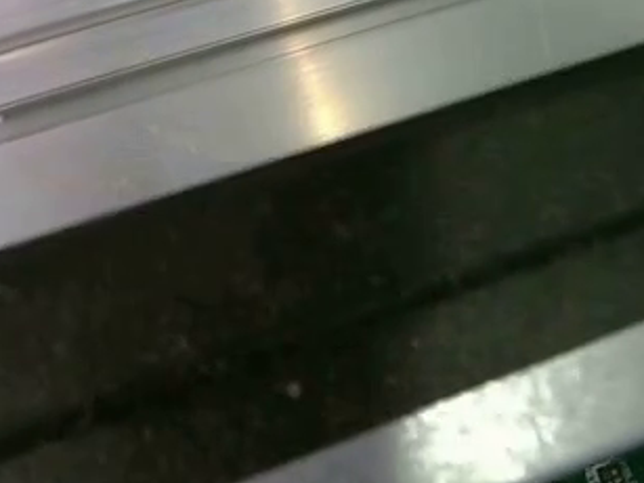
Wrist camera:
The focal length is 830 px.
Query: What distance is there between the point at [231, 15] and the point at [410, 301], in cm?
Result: They're about 19.7 cm apart.
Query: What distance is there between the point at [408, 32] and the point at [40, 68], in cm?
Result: They're about 10.2 cm apart.
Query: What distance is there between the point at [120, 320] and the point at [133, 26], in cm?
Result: They're about 19.5 cm apart.
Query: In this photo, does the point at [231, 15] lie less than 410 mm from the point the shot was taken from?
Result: yes
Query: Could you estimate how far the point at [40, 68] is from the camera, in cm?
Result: I'd estimate 20.9 cm.
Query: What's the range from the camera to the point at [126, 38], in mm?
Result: Looks like 215 mm.
